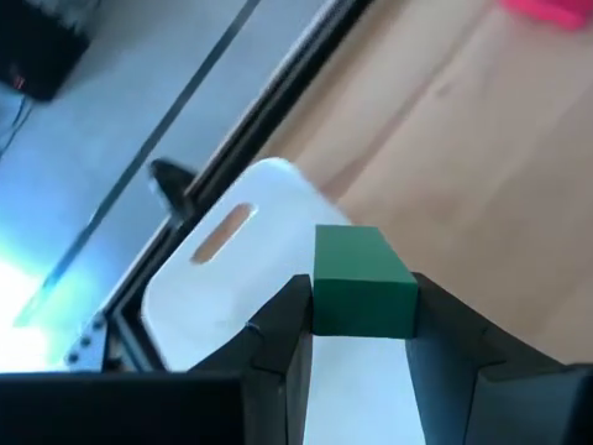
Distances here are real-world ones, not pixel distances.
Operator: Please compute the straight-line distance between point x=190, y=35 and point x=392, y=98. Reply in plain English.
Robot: Straight-line distance, point x=190, y=35 to point x=392, y=98: 1857 millimeters.
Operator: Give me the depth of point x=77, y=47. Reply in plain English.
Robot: Seen from the camera, point x=77, y=47 lies at a depth of 2320 millimeters.
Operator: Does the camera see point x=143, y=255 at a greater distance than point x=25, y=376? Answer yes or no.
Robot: yes
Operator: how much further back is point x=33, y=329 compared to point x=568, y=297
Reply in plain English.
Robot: Depth-wise, point x=33, y=329 exceeds point x=568, y=297 by 1708 millimeters.
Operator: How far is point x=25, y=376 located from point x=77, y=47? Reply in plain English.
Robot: Taking depth into account, point x=25, y=376 and point x=77, y=47 are 2767 millimeters apart.
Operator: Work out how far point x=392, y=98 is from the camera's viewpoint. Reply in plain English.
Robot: Point x=392, y=98 sits 307 millimeters from the camera.
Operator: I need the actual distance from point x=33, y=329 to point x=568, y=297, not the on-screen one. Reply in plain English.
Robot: Between point x=33, y=329 and point x=568, y=297, the distance is 2240 millimeters.
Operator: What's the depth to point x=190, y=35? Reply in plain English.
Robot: Seen from the camera, point x=190, y=35 lies at a depth of 1897 millimeters.
